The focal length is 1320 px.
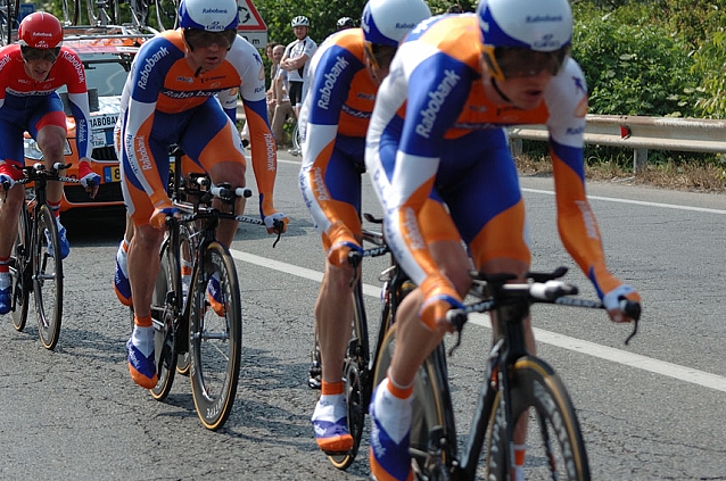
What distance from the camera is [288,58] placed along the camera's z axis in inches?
830

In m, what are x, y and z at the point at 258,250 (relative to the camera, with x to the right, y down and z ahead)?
(-0.89, 0.09, 11.29)

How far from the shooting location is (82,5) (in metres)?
31.0

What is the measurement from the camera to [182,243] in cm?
678

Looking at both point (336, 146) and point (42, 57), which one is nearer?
point (336, 146)

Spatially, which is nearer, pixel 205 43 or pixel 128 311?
pixel 205 43

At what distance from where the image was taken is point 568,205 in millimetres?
3999

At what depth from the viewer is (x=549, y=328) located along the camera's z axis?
25.5ft

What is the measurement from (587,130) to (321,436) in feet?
38.7

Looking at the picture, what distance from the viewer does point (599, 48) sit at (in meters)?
18.2

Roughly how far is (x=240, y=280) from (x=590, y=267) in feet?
20.2

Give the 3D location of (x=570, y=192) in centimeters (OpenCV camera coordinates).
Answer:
(63, -15, 401)

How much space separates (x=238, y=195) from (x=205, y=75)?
0.79 metres

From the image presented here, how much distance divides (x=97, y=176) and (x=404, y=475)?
4246 millimetres

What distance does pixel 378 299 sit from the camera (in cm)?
875

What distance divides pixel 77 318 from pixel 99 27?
21.7 feet

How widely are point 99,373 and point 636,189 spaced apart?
873 centimetres

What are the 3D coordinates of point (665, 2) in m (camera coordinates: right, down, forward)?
(9.55, -7.52, 41.67)

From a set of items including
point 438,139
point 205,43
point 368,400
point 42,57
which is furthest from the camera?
point 42,57

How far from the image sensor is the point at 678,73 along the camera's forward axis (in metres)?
17.9

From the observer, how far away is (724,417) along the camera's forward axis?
19.0 feet

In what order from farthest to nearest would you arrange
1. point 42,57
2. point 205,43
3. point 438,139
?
1. point 42,57
2. point 205,43
3. point 438,139

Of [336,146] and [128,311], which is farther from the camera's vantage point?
[128,311]
